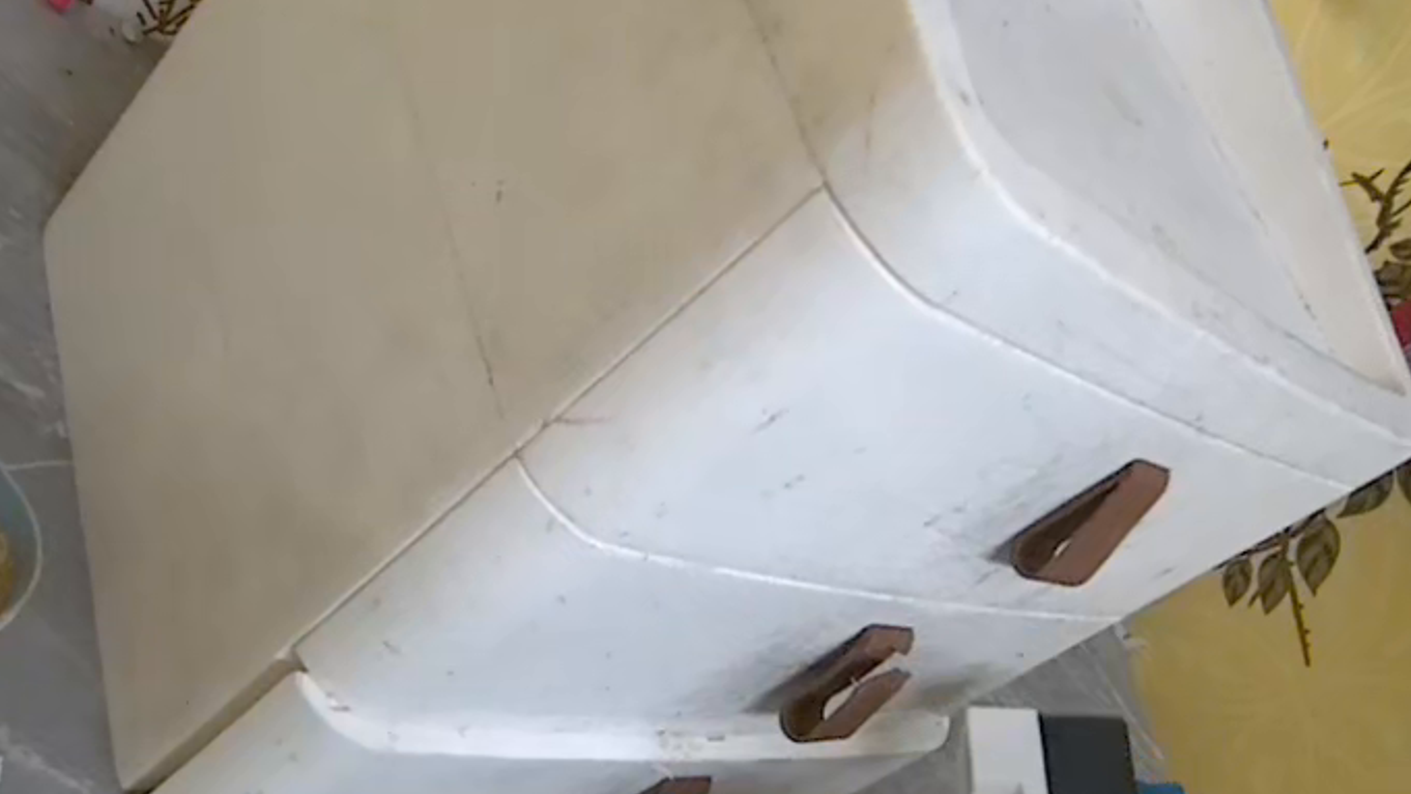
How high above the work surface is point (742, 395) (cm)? 19.8
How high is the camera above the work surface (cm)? 30.3
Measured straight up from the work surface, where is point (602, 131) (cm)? 19.6
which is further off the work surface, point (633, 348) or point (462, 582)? point (633, 348)
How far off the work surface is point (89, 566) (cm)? 0.0
